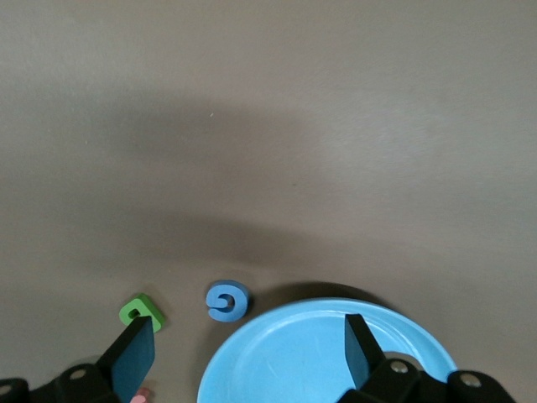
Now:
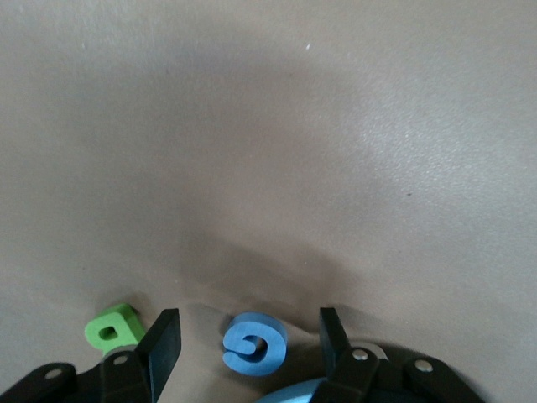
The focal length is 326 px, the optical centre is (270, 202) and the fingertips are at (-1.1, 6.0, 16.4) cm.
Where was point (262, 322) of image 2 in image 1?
[227, 284]
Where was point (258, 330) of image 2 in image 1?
[226, 289]
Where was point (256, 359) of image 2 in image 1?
[229, 310]
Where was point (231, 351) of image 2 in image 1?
[212, 307]
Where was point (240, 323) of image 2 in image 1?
[214, 287]
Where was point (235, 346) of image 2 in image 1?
[214, 303]
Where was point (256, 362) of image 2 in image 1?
[230, 311]
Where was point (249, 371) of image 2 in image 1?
[227, 319]
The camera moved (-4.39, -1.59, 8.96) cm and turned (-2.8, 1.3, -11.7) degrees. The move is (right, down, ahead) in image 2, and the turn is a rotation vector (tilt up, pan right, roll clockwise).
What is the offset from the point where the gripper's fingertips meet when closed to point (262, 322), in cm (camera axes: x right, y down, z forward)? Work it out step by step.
Same point in image 1: (227, 284)
Lens distortion: small
Without the rotation = (227, 284) rotated by (2.8, -1.3, 11.7) degrees = (206, 257)
Shift in y = 257 - 322 = -65 px
Pixels from centre = 257 - 202 = 55 px
Depth = (focal length × move down - pixels from centre × move ahead) / shift = (326 × (-1.59) - 55 × 8.96) / (-65) = (-518.34 - 492.8) / (-65) = -1011.14 / (-65) = 15.6 cm
Right of the camera = (x - centre x) × depth / focal length = (262 - 270) × 15.6 / 326 = -0.4 cm
Down from the camera = (y - centre y) × depth / focal length = (322 - 202) × 15.6 / 326 = 5.7 cm
Offset = (right, down, depth) - fingertips = (-0.4, 5.7, 15.6) - (-1.1, 6.0, 16.4) = (0.7, -0.3, -0.8) cm
Between the fingers? yes
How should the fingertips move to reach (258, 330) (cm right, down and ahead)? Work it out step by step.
Same point in image 1: (226, 289)
Lens distortion: small
Without the rotation = (226, 289) rotated by (2.8, -1.3, 11.7) degrees = (204, 261)
Shift in y = 261 - 330 = -69 px
Pixels from centre = 261 - 202 = 59 px
Depth = (focal length × move down - pixels from centre × move ahead) / shift = (326 × (-1.59) - 59 × 8.96) / (-69) = (-518.34 - 528.64) / (-69) = -1046.98 / (-69) = 15.2 cm
Right of the camera = (x - centre x) × depth / focal length = (258 - 270) × 15.2 / 326 = -0.6 cm
Down from the camera = (y - centre y) × depth / focal length = (330 - 202) × 15.2 / 326 = 6.0 cm
Offset = (right, down, depth) - fingertips = (-0.6, 6.0, 15.2) - (-1.1, 6.0, 16.4) = (0.5, 0.0, -1.2) cm
Between the fingers? yes
